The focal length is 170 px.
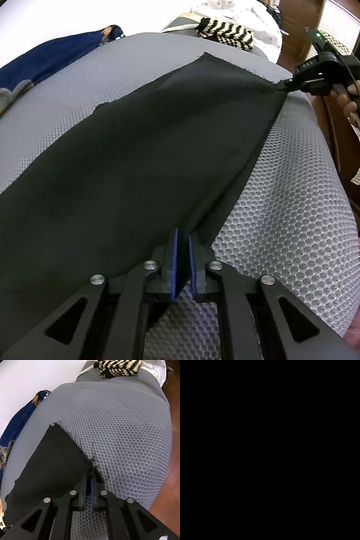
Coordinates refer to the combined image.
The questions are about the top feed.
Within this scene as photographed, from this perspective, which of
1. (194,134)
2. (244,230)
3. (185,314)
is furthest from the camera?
(194,134)

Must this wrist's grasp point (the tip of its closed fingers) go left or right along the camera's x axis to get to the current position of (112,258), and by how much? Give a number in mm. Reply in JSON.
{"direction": "left", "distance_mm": 51}

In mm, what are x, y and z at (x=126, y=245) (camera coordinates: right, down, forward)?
(-40, 48, 117)

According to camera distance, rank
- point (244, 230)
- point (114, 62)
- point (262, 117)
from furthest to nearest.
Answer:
point (114, 62), point (262, 117), point (244, 230)

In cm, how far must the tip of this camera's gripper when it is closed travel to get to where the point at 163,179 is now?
4.4

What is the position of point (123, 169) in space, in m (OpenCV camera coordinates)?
(-0.049, -0.009, 0.143)

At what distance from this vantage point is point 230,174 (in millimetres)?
143

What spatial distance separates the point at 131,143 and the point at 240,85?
181mm

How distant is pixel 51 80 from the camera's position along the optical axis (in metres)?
0.275

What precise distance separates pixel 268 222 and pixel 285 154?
0.085m

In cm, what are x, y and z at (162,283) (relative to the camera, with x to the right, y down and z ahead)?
(-0.8, 4.6, 6.6)

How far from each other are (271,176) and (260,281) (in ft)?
0.383

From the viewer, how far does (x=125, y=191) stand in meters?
0.135

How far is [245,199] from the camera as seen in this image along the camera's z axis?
140 mm

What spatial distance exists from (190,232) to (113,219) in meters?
0.061

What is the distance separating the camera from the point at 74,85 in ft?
0.814

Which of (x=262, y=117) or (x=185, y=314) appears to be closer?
(x=185, y=314)

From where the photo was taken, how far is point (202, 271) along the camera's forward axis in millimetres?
72

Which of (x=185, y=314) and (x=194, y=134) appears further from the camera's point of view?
(x=194, y=134)

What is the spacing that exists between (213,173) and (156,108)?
3.59 inches

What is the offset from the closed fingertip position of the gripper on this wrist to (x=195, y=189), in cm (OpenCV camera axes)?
(1.2, -3.3, 0.6)

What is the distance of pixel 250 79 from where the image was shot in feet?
0.768

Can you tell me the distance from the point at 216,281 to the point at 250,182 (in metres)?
0.103

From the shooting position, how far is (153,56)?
31.6 cm

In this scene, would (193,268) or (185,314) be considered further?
(185,314)

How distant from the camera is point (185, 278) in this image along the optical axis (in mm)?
100

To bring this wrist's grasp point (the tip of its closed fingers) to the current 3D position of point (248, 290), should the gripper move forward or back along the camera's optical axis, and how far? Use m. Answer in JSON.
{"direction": "back", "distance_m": 0.069}
